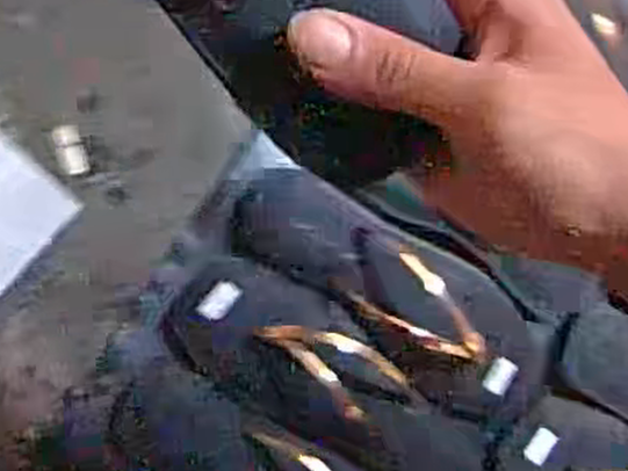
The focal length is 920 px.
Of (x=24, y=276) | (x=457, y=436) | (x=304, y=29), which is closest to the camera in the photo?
(x=304, y=29)

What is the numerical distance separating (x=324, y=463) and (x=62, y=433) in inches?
7.05

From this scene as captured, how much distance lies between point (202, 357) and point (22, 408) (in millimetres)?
126

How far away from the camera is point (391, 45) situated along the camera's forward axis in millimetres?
274

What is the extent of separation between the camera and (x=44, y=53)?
1.957 ft

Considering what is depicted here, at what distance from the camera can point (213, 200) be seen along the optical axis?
0.625m

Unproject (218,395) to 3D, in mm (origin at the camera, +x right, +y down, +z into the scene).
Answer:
(-65, 110, 626)

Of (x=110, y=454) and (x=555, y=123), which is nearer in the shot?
(x=555, y=123)

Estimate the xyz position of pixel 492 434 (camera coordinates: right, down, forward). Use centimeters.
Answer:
(12.6, 14.1, 65.7)

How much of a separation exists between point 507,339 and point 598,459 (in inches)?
4.22

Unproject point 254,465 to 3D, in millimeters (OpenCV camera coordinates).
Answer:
(-40, 158, 622)

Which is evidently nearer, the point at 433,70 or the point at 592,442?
the point at 433,70

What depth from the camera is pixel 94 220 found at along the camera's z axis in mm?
608

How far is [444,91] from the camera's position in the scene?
275 mm

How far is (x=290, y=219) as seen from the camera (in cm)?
63.0

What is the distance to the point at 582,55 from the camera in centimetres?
29.2

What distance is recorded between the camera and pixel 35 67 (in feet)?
1.960

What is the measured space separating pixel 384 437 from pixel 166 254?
19.6 centimetres

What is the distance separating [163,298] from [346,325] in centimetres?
12.6

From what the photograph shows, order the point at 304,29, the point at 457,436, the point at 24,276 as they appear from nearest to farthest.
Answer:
the point at 304,29, the point at 24,276, the point at 457,436

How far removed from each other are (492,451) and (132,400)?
258 millimetres

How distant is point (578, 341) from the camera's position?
0.669 m

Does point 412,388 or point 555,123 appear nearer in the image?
point 555,123
